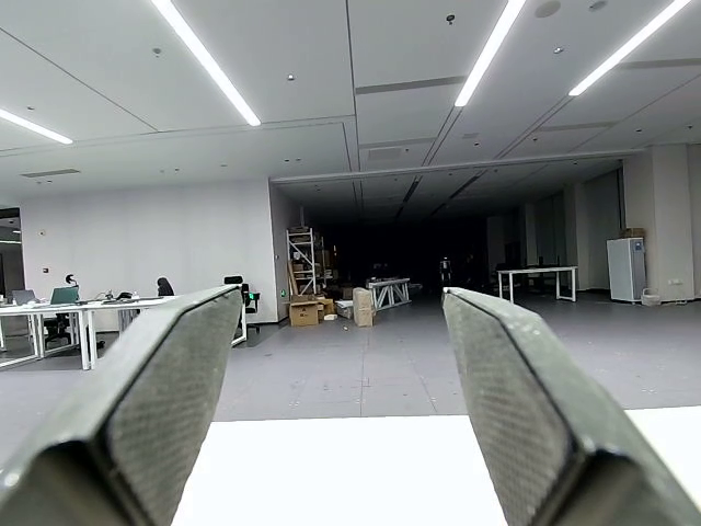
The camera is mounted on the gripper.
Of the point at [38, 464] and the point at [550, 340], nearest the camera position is the point at [38, 464].
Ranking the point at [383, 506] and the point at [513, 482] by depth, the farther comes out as the point at [383, 506].
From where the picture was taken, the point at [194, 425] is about seventy-one millimetres away.
